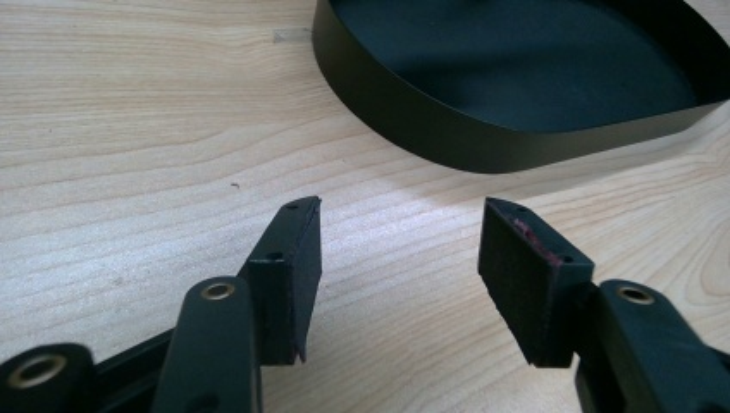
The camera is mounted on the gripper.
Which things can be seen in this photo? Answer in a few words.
gripper fingers, a dark tray, a tabletop
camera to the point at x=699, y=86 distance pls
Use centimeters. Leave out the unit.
27.2
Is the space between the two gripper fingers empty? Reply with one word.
Yes
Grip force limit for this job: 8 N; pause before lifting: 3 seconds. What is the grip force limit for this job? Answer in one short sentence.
The grip force limit is 8 N.
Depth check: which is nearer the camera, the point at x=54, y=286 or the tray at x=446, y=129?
point at x=54, y=286
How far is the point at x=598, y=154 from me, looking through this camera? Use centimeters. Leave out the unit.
20.6
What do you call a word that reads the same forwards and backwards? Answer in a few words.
a palindrome
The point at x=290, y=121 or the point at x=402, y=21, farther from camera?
point at x=402, y=21
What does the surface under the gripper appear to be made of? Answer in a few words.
pale wood or wood laminate
